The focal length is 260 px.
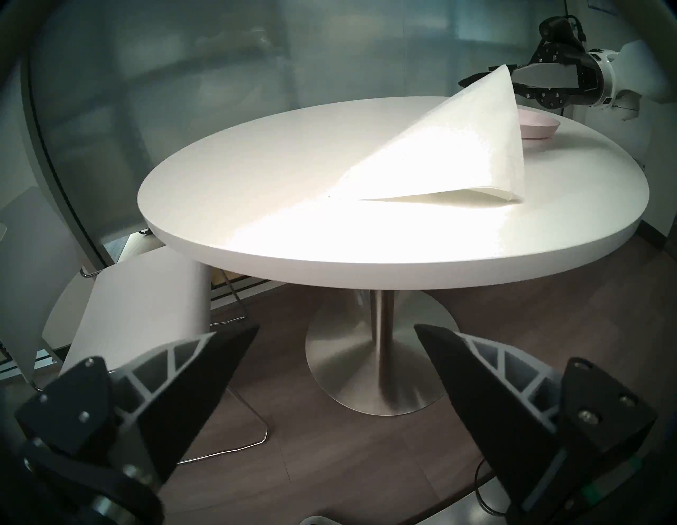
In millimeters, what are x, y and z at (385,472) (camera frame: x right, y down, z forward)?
(133, 574, 626)

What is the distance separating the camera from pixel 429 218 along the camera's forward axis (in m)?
0.190

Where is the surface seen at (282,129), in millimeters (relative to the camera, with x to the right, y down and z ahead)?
(-118, -286, 538)

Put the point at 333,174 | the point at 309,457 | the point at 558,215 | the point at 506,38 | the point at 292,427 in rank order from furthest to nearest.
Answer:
the point at 506,38 > the point at 292,427 > the point at 309,457 > the point at 333,174 > the point at 558,215

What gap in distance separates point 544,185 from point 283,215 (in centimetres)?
24.3

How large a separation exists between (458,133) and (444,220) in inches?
3.53

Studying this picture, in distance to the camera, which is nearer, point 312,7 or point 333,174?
point 333,174

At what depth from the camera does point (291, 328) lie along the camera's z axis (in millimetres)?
1043

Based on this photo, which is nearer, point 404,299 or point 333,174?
point 333,174

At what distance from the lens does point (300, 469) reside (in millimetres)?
649

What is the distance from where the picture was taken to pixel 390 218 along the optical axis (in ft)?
0.638

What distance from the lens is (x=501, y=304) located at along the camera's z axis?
1.042 m

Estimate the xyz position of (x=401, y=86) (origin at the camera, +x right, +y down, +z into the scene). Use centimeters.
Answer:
(26.5, -71.2, 98.3)

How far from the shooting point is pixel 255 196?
25.7 centimetres

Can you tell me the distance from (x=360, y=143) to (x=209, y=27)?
75.8cm

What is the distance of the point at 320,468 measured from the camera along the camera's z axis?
64.8cm

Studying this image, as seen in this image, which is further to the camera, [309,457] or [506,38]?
[506,38]

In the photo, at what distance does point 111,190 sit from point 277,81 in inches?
27.70

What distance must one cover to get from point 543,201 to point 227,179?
0.336 m

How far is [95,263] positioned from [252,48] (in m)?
0.967

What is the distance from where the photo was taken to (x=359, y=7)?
0.761 m

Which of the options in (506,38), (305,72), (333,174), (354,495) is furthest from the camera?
(506,38)

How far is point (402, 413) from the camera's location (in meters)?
0.742
